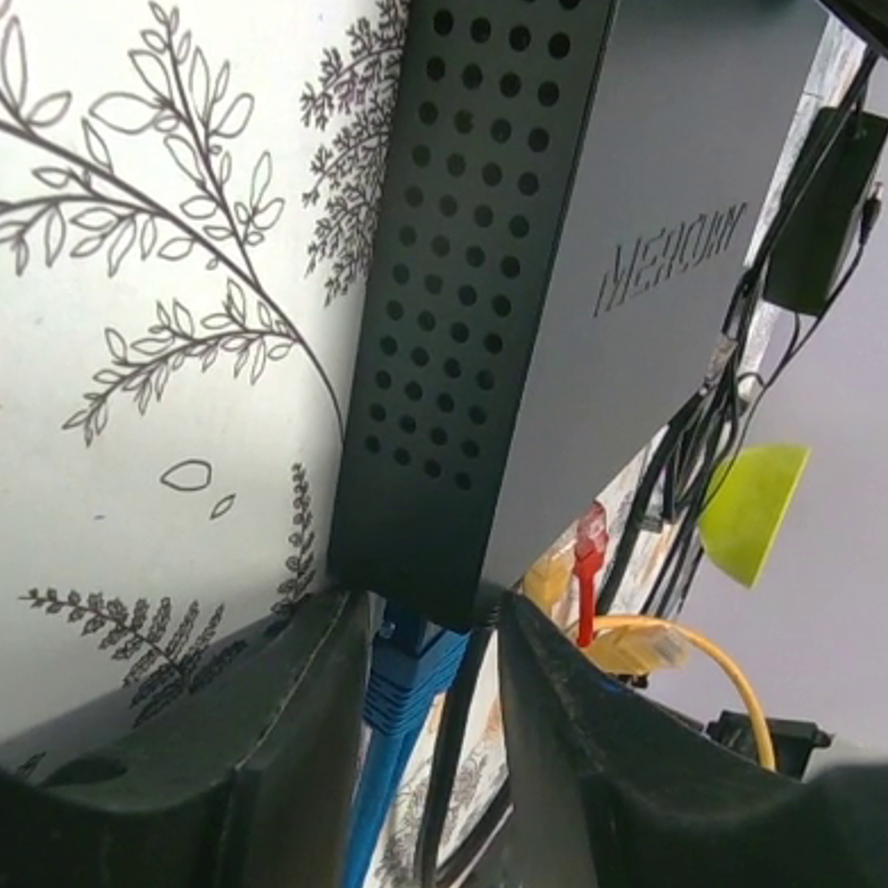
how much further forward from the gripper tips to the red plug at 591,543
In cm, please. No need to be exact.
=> 9 centimetres
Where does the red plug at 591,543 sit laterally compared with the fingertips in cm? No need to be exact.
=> right 5 centimetres
